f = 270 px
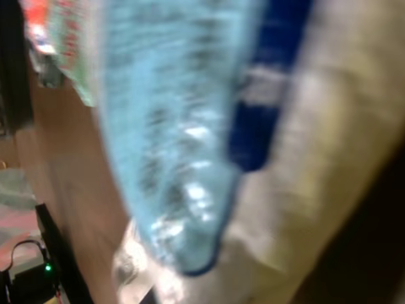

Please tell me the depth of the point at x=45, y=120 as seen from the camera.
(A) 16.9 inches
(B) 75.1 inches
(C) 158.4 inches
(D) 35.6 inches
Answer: A
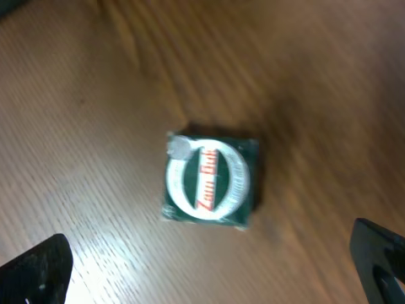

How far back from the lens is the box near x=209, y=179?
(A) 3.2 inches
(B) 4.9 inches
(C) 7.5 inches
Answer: C
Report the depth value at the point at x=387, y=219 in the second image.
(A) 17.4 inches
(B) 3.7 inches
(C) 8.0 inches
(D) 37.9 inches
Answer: C
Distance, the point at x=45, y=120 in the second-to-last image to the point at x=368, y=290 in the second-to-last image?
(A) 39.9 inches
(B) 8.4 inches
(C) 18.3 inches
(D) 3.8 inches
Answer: C
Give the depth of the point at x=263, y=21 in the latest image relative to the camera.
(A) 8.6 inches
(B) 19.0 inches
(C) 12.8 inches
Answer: A
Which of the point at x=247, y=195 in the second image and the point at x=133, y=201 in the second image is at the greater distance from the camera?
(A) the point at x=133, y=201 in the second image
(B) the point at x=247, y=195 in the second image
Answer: A
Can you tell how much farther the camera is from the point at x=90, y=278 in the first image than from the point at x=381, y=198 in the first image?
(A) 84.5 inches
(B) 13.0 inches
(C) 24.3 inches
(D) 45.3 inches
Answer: B
